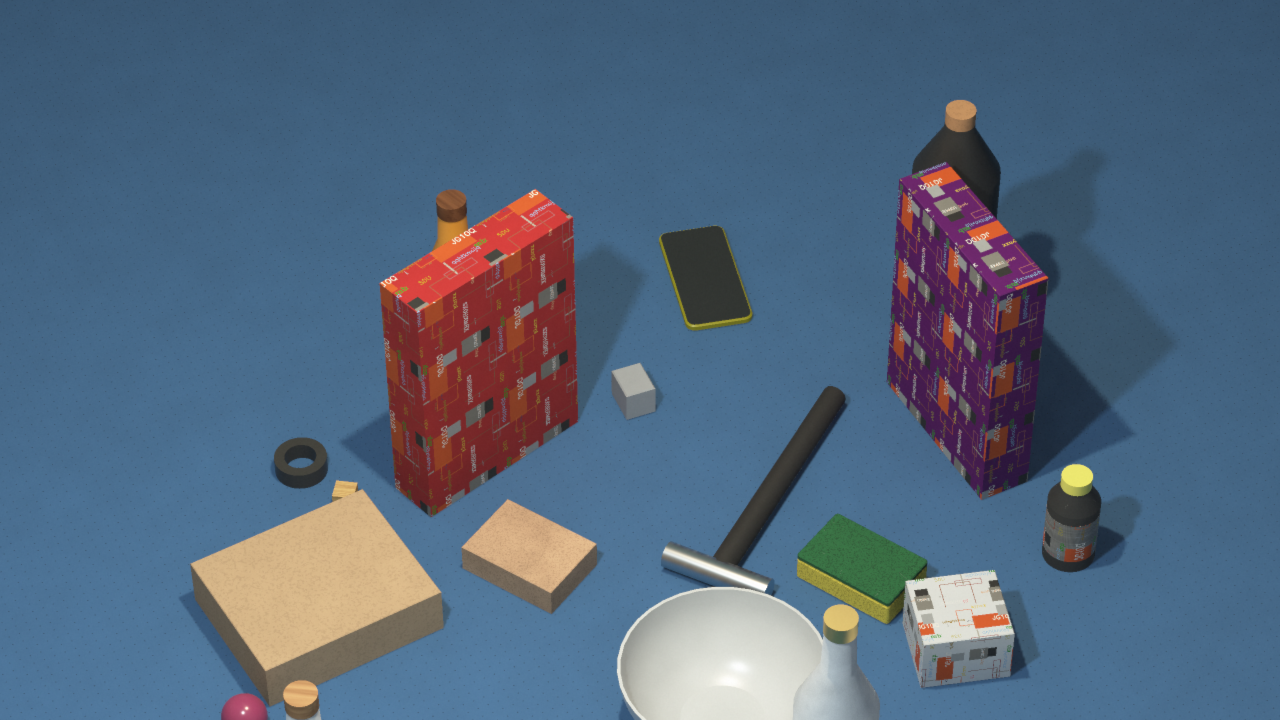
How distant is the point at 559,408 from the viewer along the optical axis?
11.809 feet

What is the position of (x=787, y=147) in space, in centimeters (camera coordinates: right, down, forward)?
(16.2, -23.4, 393.6)

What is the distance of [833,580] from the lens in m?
3.450

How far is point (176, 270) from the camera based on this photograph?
12.468 feet

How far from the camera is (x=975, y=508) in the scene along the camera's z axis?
139.73 inches

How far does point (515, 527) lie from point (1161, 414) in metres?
0.679

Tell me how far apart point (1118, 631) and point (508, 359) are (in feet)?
2.120

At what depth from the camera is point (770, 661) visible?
3.380 meters

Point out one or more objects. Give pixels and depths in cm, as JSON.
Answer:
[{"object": "box", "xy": [958, 628], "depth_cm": 335.4}, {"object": "phone", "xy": [705, 278], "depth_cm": 377.5}]

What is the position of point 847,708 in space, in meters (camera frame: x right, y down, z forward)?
(0.180, 0.302, 3.094)

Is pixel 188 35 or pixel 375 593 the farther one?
pixel 188 35

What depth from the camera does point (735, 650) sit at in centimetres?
339.1

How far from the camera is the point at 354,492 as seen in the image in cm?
353.9

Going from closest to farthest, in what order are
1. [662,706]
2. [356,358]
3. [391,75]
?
1. [662,706]
2. [356,358]
3. [391,75]

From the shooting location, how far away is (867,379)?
3679 mm

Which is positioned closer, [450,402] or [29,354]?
[450,402]

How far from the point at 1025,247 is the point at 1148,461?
1.088ft

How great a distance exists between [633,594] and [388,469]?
299 mm
